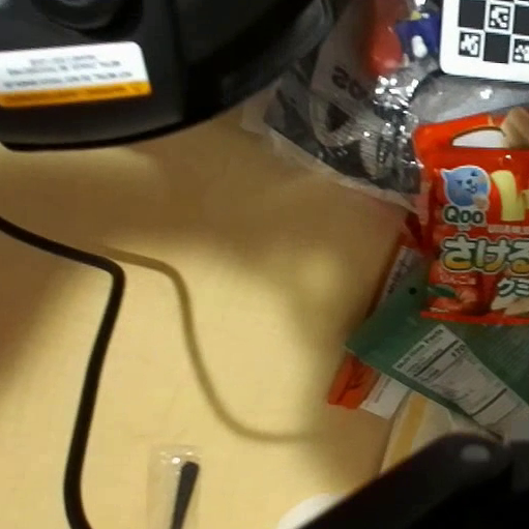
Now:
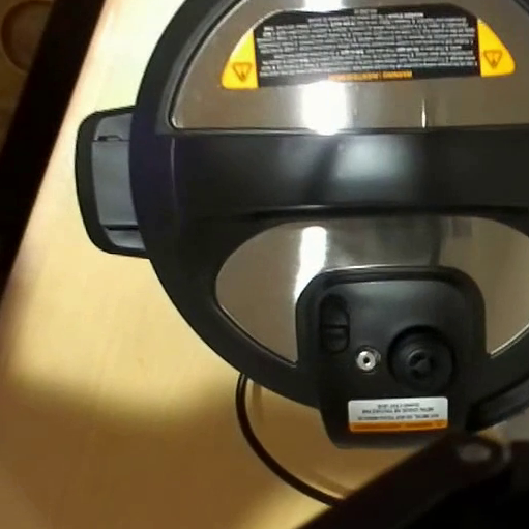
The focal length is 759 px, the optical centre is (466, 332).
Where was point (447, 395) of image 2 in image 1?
[138, 39]
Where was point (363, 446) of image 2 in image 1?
[32, 138]
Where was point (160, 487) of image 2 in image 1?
out of view
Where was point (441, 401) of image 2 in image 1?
[130, 49]
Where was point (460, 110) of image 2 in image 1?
out of view
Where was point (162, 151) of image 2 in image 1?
out of view
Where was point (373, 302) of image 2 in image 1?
out of view
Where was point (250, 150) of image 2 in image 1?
out of view
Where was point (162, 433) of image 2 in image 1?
out of view
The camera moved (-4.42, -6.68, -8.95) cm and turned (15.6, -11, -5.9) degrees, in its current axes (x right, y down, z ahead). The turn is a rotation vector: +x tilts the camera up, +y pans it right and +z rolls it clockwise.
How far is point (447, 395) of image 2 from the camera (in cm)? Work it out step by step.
Same point in image 1: (138, 39)
Lens distortion: small
Corrected for the turn = (138, 39) rotated by (-15.6, 11, 5.9) degrees = (333, 248)
Disparity in y = 248 - 395 = -147 px
Pixels from centre = 248 - 332 = -84 px
Depth = (focal length * move down - pixels from centre * move ahead) / disparity = (759 * (-6.68) - (-84) * (-8.95)) / (-147) = (-5070.12 - 751.8) / (-147) = -5821.92 / (-147) = 39.6 cm
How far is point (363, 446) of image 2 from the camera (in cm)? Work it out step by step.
Same point in image 1: (32, 138)
Lens distortion: small
Corrected for the turn = (32, 138) rotated by (-15.6, 11, 5.9) degrees = (229, 324)
Disparity in x = 229 - 363 = -134 px
Pixels from centre = 229 - 466 = -237 px
Depth = (focal length * move right - pixels from centre * move ahead) / disparity = (759 * (-4.42) - (-237) * (-8.95)) / (-134) = (-3354.78 - 2121.15) / (-134) = -5475.93 / (-134) = 40.9 cm
